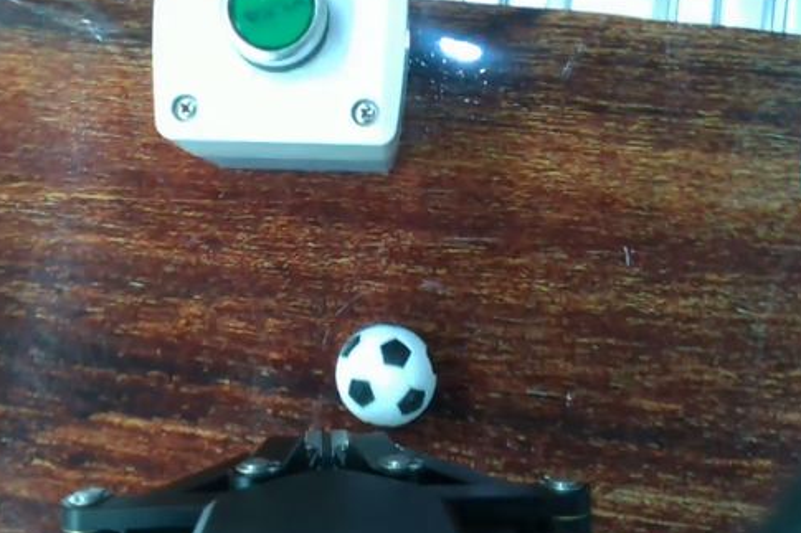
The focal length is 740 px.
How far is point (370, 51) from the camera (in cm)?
21.4
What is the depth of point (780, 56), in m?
0.280
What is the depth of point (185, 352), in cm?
29.1
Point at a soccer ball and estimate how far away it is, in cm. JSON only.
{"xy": [385, 372], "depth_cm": 25.3}
